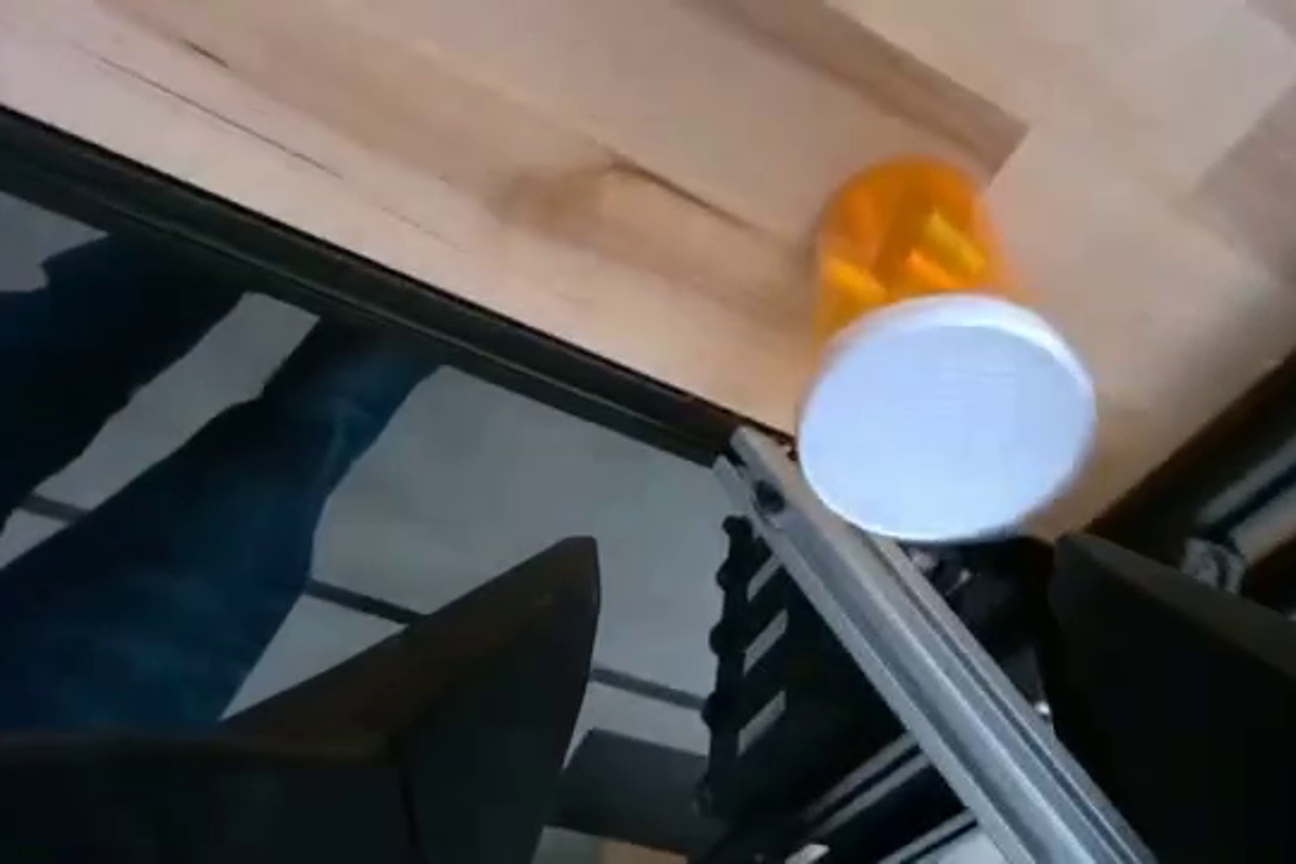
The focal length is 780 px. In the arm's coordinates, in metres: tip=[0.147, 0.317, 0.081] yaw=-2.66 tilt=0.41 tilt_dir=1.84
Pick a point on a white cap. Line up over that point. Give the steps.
White cap: at (927, 361)
Where the gripper would land: (840, 467)
Gap right in the picture ≈ 0.011 m
Gap up in the picture ≈ 0.021 m
Picture right, in the arm's axes = (cos(yaw), sin(yaw)) = (cos(-2.66), sin(-2.66)) = (-0.886, -0.463)
Picture up, in the arm's axes = (-sin(yaw), cos(yaw)) = (0.463, -0.886)
Move = gap right · picture right + gap up · picture up = 0.011 · (-0.886, -0.463) + 0.021 · (0.463, -0.886) = (0.000, -0.024) m
New position = tip + move = (0.147, 0.317) + (0.000, -0.024) = (0.147, 0.293) m
Distance to move = √(0.000² + (-0.024)²) = 0.024 m
Already lined up (within 0.02 m)? 0.024 ≥ 0.02, so no
